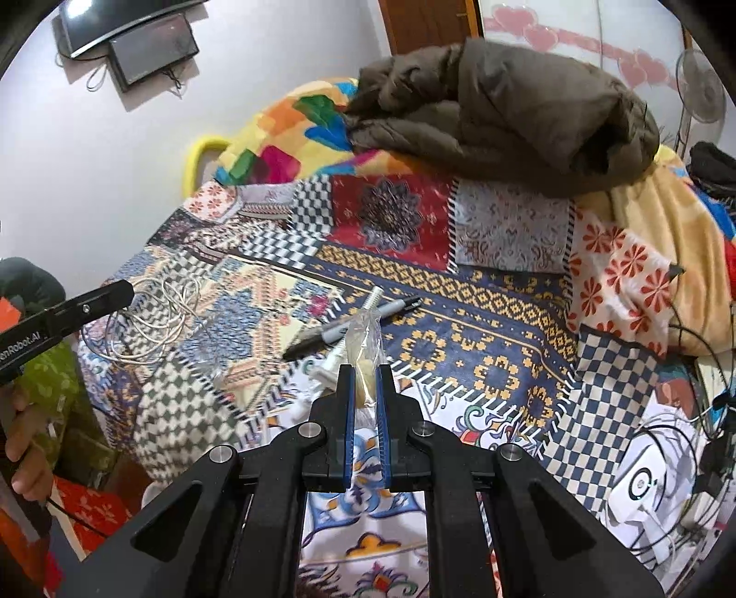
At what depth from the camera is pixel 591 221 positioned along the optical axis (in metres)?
0.23

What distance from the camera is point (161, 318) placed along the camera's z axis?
1.239 ft

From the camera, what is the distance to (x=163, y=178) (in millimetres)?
966

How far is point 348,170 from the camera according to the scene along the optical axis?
0.40 meters

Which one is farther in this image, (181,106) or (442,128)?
(181,106)

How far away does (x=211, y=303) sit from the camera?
0.36 m

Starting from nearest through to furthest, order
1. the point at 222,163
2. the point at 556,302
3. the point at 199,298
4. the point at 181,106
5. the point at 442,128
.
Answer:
the point at 556,302 < the point at 442,128 < the point at 199,298 < the point at 222,163 < the point at 181,106

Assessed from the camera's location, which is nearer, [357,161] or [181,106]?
[357,161]

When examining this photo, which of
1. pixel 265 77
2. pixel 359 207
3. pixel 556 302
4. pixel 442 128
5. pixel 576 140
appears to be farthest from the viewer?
pixel 265 77

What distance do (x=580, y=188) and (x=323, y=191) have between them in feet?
1.25

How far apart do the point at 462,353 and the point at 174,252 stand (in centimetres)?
55.4

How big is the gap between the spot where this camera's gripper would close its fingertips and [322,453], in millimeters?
60

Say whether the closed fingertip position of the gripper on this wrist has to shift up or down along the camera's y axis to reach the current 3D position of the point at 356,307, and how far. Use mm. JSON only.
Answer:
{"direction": "up", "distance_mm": 32}

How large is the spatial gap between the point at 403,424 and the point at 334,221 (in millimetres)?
420

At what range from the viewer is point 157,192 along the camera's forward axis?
0.97 m

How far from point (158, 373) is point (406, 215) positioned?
1.345 feet

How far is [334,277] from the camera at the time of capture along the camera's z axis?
33.0 cm

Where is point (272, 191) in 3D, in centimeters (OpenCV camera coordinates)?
(-18.7, -24.3, 56.1)

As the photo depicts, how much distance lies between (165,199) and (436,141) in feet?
4.11

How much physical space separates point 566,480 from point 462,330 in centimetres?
20.3

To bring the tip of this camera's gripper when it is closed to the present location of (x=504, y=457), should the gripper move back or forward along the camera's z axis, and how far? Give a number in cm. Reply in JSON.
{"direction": "back", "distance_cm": 6.9}

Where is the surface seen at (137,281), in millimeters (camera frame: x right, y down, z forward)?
(-436, -43, 433)

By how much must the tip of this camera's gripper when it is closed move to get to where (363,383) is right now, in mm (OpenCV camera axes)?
(1, -2, -10)

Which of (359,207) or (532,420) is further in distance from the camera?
(359,207)

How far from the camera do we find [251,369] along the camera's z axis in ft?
0.92

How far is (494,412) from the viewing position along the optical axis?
19.9 cm

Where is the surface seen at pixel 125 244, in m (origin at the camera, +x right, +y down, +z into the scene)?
(-1.026, -0.262, 0.911)
